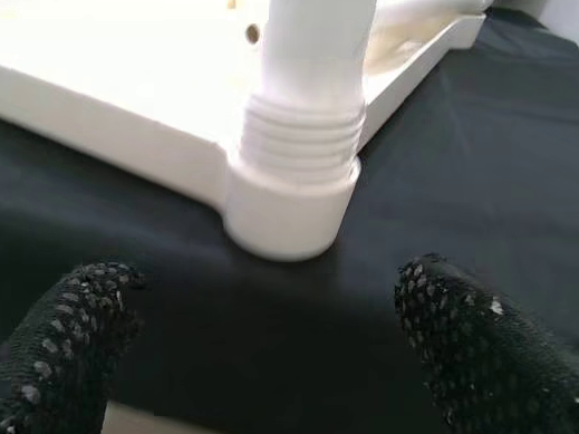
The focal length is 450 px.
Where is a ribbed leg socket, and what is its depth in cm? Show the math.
Position in the image: (298, 172)
Edges: (286, 260), (298, 111)
Size in pixels = √((298 − 286)² + (260 − 111)²) = 149 px
True size ≈ 6.2 cm
Depth = focal length × true size / size in pixels = 450 × 6.2 / 149 = 18.7 cm
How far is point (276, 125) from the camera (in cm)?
17.1
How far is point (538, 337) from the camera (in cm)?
6.6
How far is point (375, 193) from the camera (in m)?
0.232
